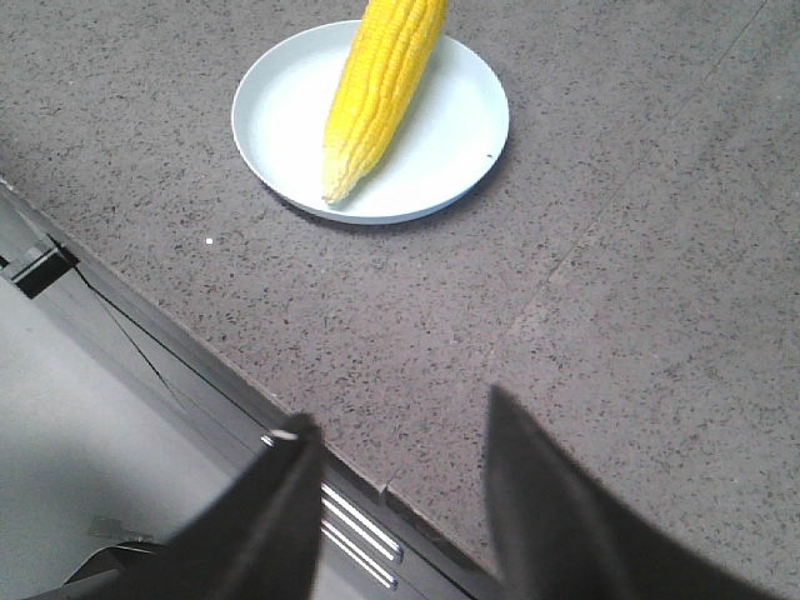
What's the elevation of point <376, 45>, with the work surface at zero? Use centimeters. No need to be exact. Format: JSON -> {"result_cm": 6}
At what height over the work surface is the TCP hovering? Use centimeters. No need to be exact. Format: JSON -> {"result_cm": 19}
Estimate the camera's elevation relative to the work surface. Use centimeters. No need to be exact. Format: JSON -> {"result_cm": 31}
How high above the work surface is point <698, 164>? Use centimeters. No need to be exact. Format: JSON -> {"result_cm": 0}
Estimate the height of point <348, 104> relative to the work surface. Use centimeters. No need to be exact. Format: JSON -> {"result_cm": 4}
